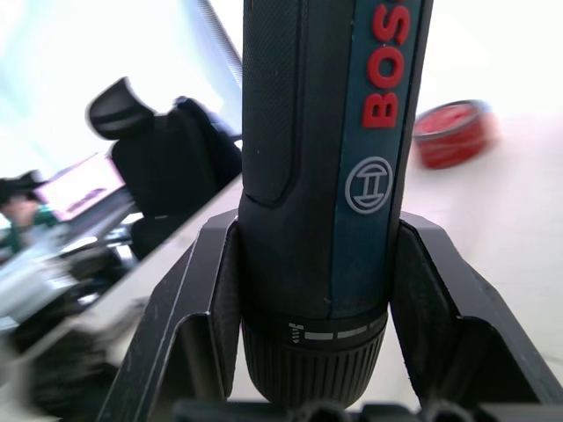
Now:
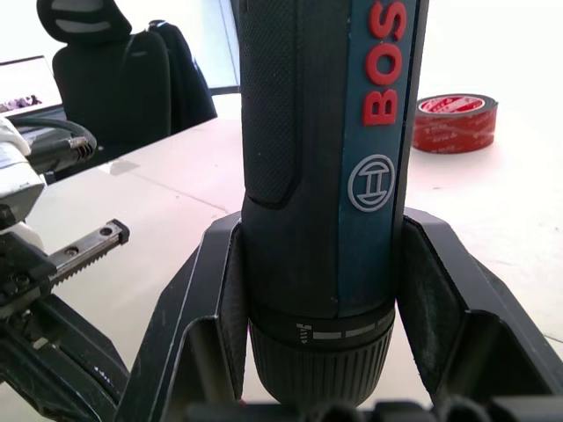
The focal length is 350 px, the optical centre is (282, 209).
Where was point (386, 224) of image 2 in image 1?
on the gripper
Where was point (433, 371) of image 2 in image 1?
on the gripper
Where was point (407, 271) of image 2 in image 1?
on the gripper
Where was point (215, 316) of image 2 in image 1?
on the gripper
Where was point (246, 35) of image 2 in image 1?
on the gripper
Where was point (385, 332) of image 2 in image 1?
on the gripper
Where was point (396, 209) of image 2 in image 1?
on the gripper
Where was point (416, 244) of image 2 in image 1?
on the gripper
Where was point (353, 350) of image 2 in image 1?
on the gripper
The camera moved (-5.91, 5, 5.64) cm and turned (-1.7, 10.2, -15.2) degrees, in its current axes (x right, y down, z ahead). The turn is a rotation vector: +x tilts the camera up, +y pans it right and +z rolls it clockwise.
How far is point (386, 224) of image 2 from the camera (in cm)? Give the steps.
Same point in image 1: it moves with the camera, so can't triangulate
Depth by eye ~ 7.3 cm
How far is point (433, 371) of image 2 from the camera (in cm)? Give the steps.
Same point in image 1: it moves with the camera, so can't triangulate
Depth by eye ~ 6.6 cm
